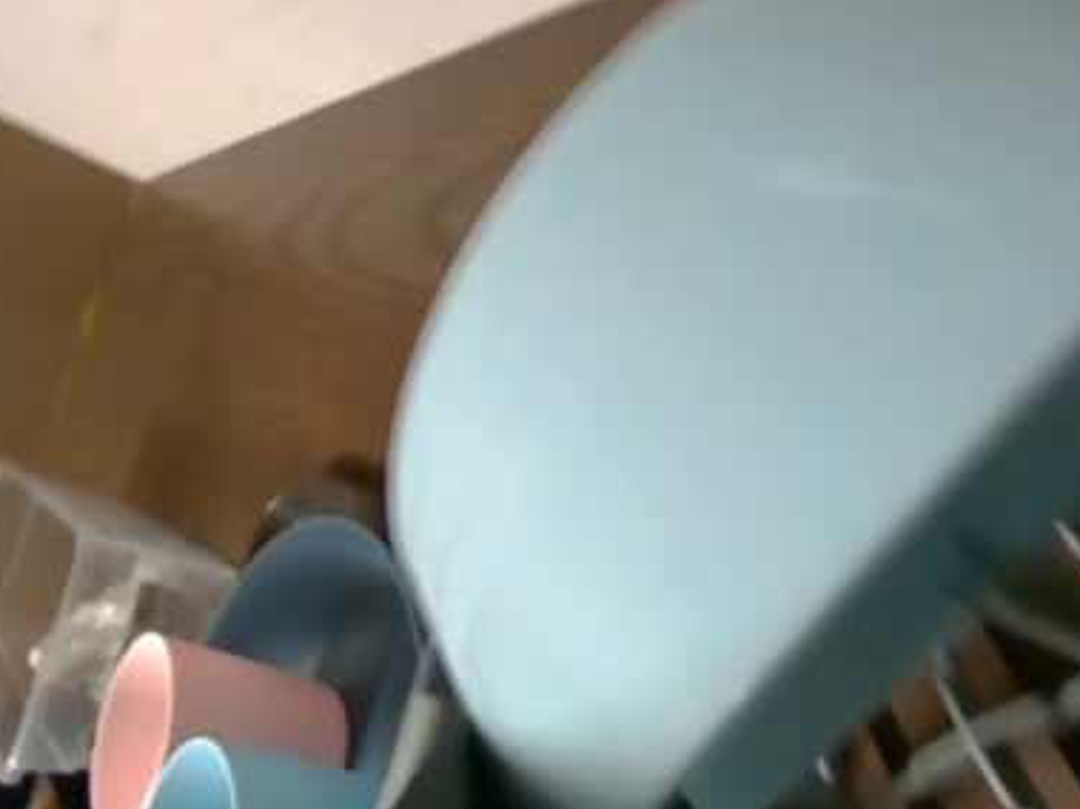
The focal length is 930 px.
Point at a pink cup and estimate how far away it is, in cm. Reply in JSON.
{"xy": [189, 690], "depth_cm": 34.1}
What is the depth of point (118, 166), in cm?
102.8
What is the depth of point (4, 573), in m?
0.70
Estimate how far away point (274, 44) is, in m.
0.59
